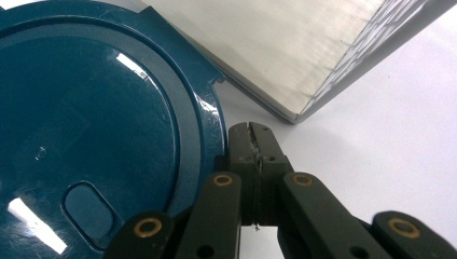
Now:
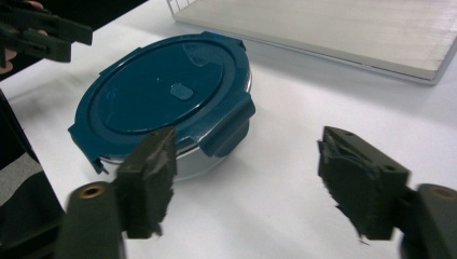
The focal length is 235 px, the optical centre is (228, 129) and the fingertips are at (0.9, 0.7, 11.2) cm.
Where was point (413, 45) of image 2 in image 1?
[293, 58]
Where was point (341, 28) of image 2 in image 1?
out of view
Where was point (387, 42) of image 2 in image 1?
[268, 45]
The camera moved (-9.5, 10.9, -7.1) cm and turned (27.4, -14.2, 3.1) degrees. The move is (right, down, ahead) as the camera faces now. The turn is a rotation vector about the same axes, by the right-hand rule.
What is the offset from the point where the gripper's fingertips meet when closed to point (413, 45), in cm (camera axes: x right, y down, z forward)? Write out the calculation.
In image 1: (293, 58)
Lens distortion: small
With the camera's turn undone = (293, 58) rotated by (-27.4, 14.2, -3.1) degrees = (358, 167)
Shift in y = 167 − 45 = 122 px
Pixels from centre = 167 − 129 = 38 px
Depth = (focal length × move down − pixels from centre × move ahead) ÷ shift = (235 × 10.9 − 38 × (-7.1)) ÷ 122 = (2561.5 − (-269.8)) ÷ 122 = 2831.3 ÷ 122 = 23.2 cm
Right of the camera ≈ 18.5 cm
Down from the camera ≈ -8.3 cm
Offset = (right, down, depth) − fingertips = (18.5, -8.3, 23.2) − (0.9, 0.7, 11.2) = (17.6, -9.0, 12.0) cm
Between the fingers? no
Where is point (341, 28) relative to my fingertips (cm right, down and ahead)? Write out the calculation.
In image 1: out of view, so can't triangulate
Depth ≈ 28.0 cm
Right of the camera ≈ 13.6 cm
Down from the camera ≈ -12.1 cm
Offset = (right, down, depth) − fingertips = (13.6, -12.1, 28.0) − (0.9, 0.7, 11.2) = (12.7, -12.8, 16.8) cm
Between the fingers? no
